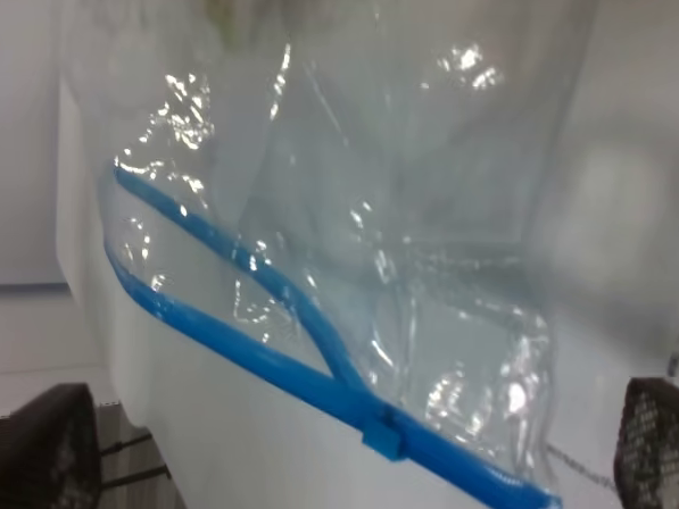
The small blue slider and point x=27, y=169: which one is nearer to the camera? Tell me briefly.
The small blue slider.

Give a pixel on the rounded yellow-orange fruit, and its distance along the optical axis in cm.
No rounded yellow-orange fruit in view, so I can't say.

What distance separates point x=35, y=170 from the camera (cm)? Answer in a sentence.
It's 79.6 cm away.

Based on this photo, what's the distance between point x=487, y=231 and point x=463, y=462 (cm)? Tell me briefly.
About 6.5 cm, straight-line.

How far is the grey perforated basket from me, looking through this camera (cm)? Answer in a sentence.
I can't find the grey perforated basket in this picture.

